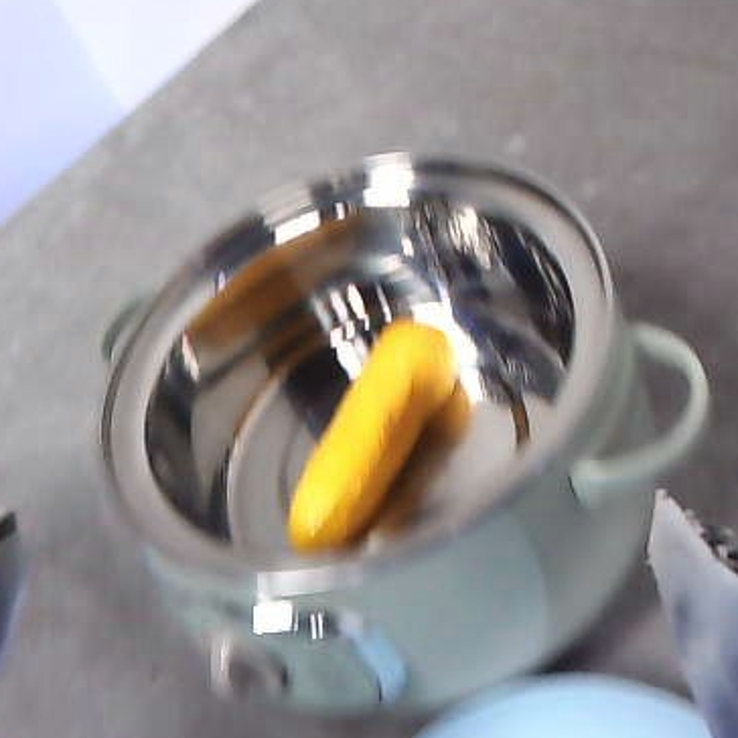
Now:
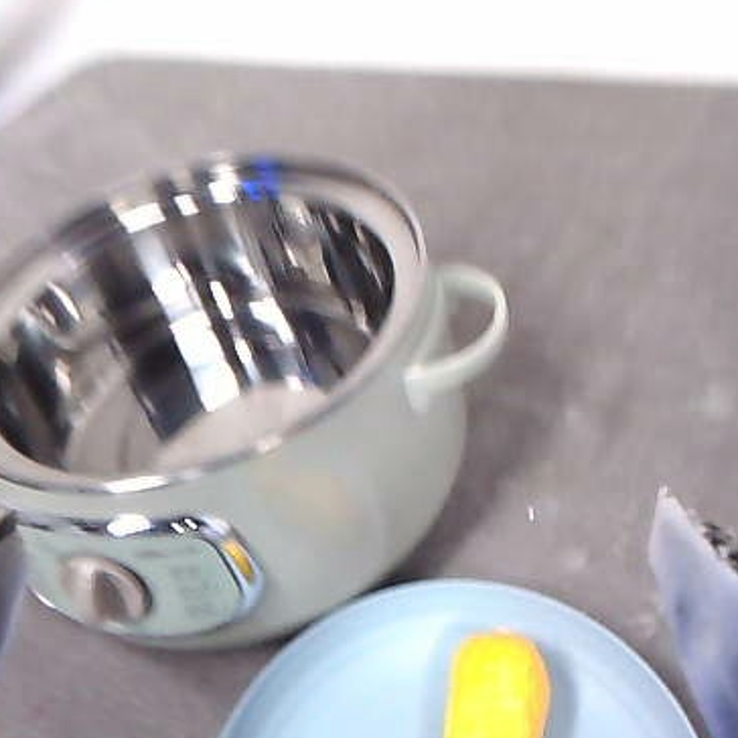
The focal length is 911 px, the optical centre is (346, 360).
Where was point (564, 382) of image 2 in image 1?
out of view
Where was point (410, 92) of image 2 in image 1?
[639, 17]
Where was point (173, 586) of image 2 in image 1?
[309, 670]
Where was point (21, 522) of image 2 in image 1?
[163, 586]
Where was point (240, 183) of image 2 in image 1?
[407, 184]
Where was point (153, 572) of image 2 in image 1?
[289, 657]
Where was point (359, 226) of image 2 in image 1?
[538, 246]
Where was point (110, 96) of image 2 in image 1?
[310, 16]
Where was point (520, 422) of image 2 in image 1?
[724, 472]
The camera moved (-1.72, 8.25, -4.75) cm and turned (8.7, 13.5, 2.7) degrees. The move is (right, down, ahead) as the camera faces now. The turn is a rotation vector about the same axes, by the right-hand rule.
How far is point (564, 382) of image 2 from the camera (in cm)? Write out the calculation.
In image 1: out of view, so can't triangulate
Depth by eye ≈ 52.3 cm
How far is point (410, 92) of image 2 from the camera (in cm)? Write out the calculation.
In image 1: (639, 17)
Lens distortion: small
Corrected for the turn = (639, 17) rotated by (-8.7, -13.5, -2.7) degrees = (396, 172)
Shift in y = 172 - 92 = 80 px
Pixels from centre = 172 - 360 = -188 px
Depth = (focal length * move down - pixels from centre * move ahead) / shift = (911 * 8.25 - (-188) * (-4.75)) / 80 = (7515.75 - 893) / 80 = 6622.75 / 80 = 82.8 cm
